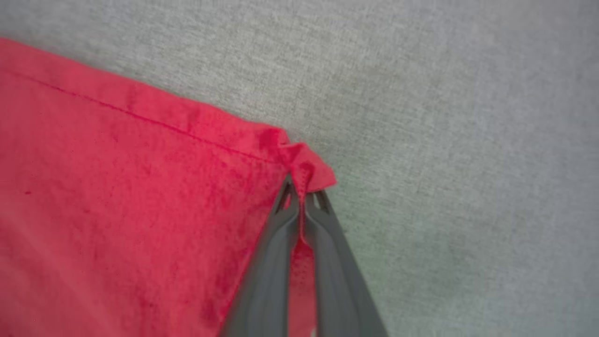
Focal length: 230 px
> Next, the distance between the point at (418, 309) and the point at (472, 31).
A: 55.9 centimeters
B: 15.3 centimeters
C: 29.2 centimeters
D: 106.8 centimeters
B
> Determine whether the point at (387, 293) is positioned at a distance of less than 19 centimeters from the camera.
A: Yes
B: No
A
> What's the range from the camera to the point at (418, 309)?
A: 12.2 centimeters
B: 7.3 centimeters
A
> For this image, determine the depth of the point at (307, 80).
A: 24.0 centimeters
B: 10.9 centimeters
B
> need distance the point at (171, 270) to the point at (387, 293)
A: 2.5 centimeters
B: 5.2 centimeters
C: 10.8 centimeters
C
> Find the real distance, not the image one, between the point at (307, 80) and the point at (522, 21).
A: 24.6 centimeters
B: 46.1 centimeters
C: 13.2 centimeters
C
> Distance of the point at (522, 21) from camera < 20 centimeters?
A: No
B: Yes
B
> Camera distance of the point at (171, 270)?
A: 15.9 centimeters
B: 10.4 centimeters
B
